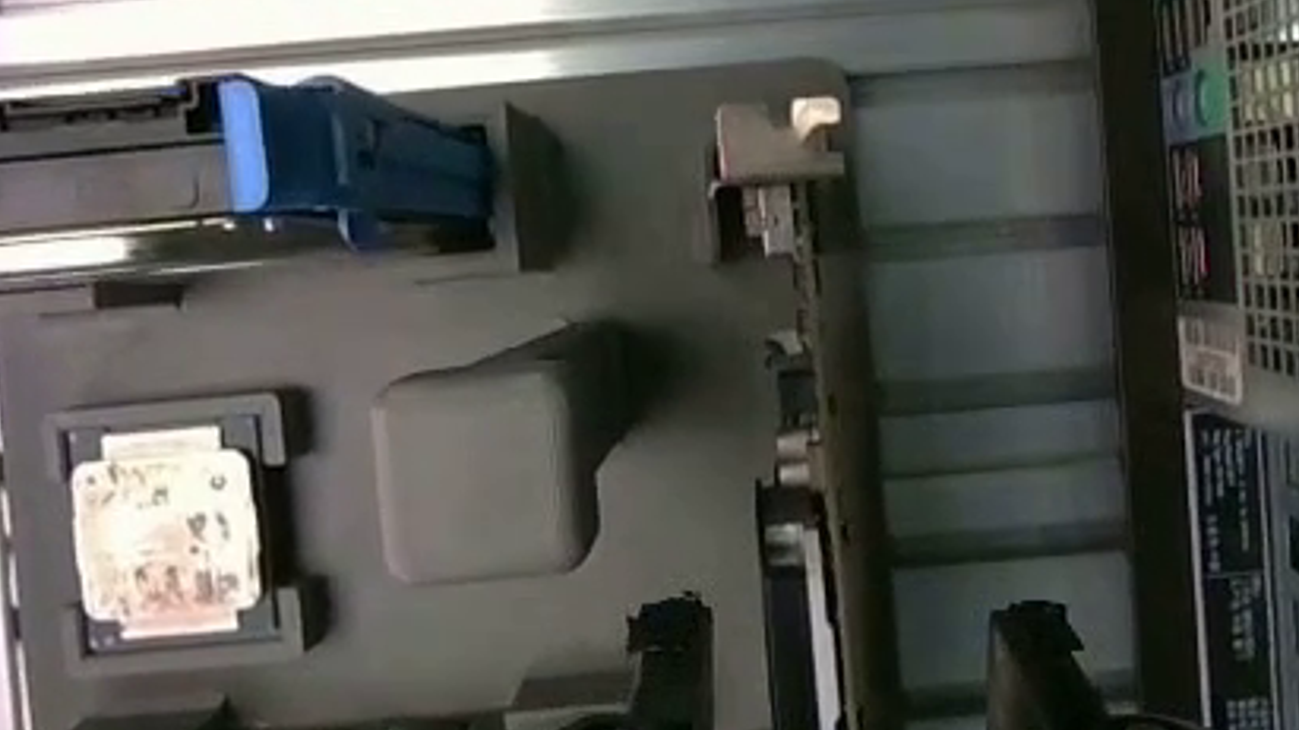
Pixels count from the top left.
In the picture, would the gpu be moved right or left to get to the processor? Left
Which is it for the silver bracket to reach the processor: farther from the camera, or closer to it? Farther
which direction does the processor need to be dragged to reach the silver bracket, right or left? Right
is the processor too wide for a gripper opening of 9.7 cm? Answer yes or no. No
